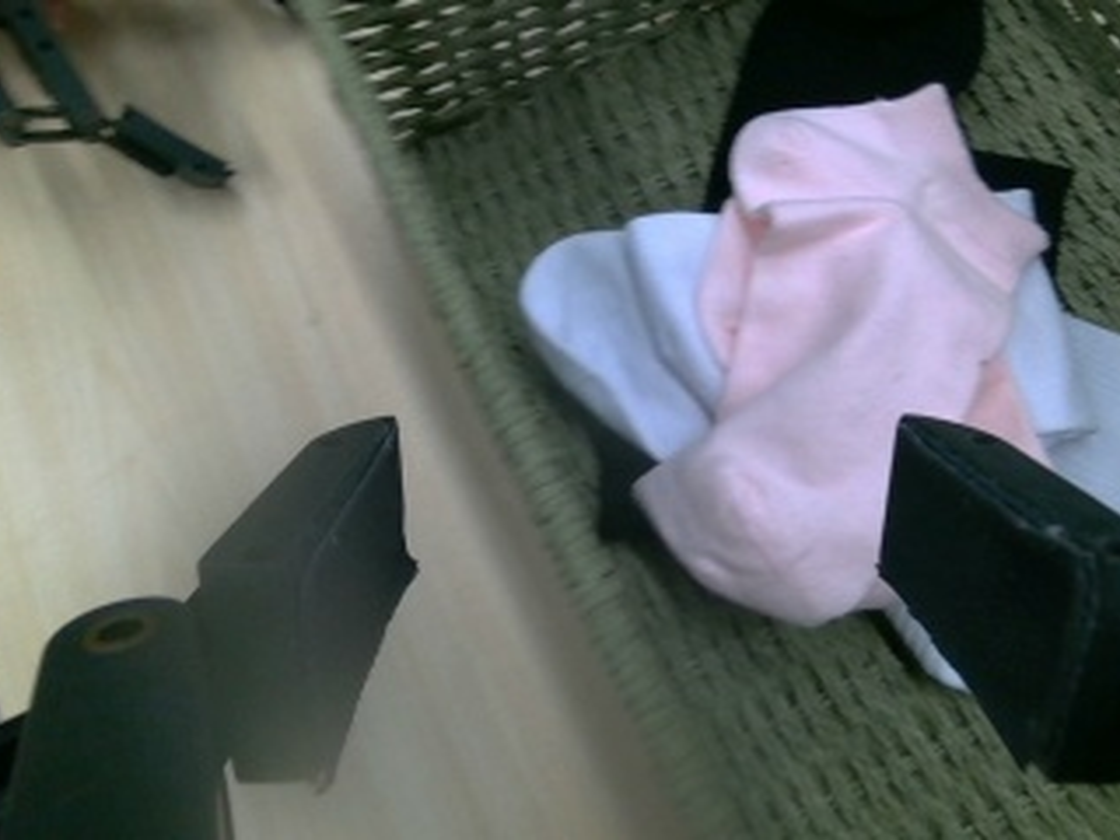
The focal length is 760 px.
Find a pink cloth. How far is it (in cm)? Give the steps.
Location: (873, 253)
Opposite edges: (700, 308), (1019, 399)
Size in pixels = sqrt((1019 - 700)^2 + (399 - 308)^2) = 332 px
Actual size ≈ 9.2 cm
Depth = focal length * actual size / size in pixels = 760 * 9.2 / 332 = 21.1 cm
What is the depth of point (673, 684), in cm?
23.9
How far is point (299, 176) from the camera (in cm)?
29.3
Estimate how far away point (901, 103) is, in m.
0.243
